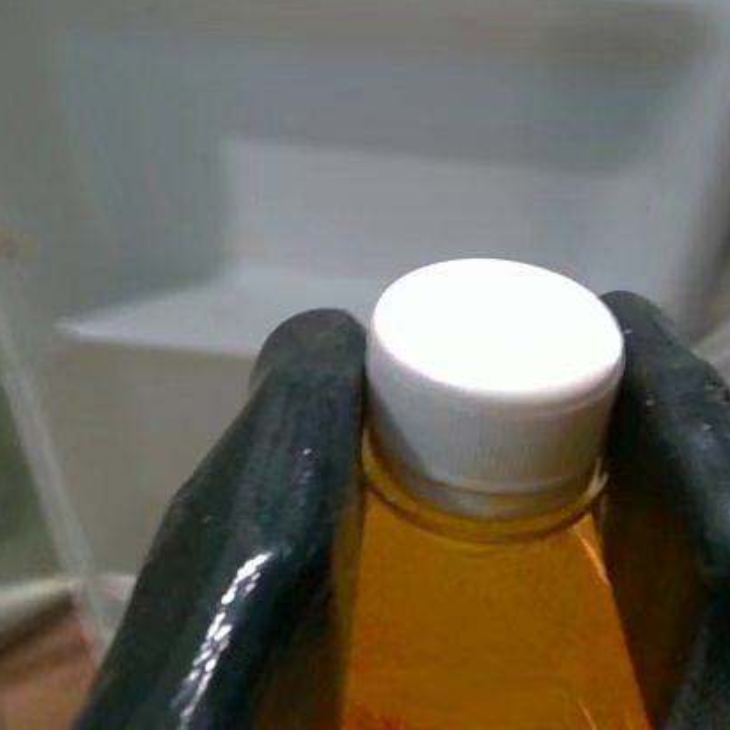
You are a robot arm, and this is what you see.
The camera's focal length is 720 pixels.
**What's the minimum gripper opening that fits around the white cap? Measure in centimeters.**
It's about 2.5 cm across.

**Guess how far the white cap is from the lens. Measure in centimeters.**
7.2 cm from the camera.

